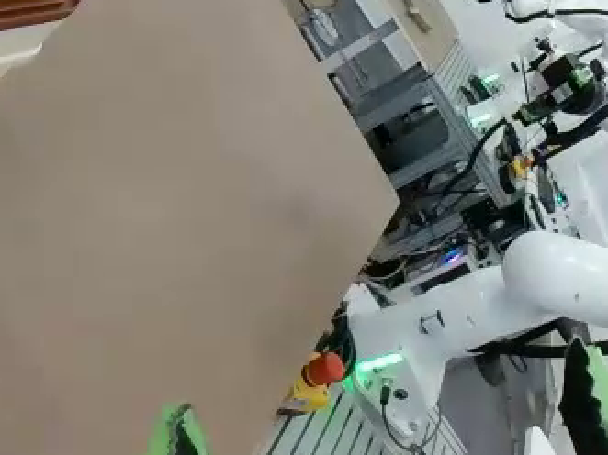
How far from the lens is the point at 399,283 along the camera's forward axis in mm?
2897

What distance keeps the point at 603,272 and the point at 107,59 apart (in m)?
0.659

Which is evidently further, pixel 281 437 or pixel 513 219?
pixel 513 219

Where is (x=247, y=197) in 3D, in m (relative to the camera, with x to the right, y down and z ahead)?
(-0.065, -0.034, 0.753)

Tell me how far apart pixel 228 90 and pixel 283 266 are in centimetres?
23.4

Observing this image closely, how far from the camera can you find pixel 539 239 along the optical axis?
865 millimetres

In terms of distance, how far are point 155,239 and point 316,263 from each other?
0.272 meters

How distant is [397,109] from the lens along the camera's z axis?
2.691 meters

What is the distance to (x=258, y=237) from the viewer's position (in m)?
0.736

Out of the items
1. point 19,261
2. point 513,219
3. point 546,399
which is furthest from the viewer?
point 546,399

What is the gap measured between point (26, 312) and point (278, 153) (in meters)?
0.464

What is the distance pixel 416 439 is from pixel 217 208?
1.948ft

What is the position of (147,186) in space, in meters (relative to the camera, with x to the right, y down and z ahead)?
(-0.148, -0.038, 0.617)

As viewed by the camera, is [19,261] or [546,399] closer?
[19,261]

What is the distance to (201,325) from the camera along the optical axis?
1.968ft

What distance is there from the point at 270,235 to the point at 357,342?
0.346m

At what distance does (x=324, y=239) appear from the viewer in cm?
86.5

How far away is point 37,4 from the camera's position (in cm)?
28.1

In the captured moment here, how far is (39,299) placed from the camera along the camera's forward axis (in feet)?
1.518

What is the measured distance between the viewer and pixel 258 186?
782 mm

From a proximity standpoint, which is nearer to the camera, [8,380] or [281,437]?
[8,380]

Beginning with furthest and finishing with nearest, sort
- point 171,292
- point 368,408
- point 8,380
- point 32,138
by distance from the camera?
point 368,408, point 171,292, point 32,138, point 8,380

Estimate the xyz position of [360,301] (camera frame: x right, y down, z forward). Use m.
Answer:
(0.097, 0.128, 1.133)
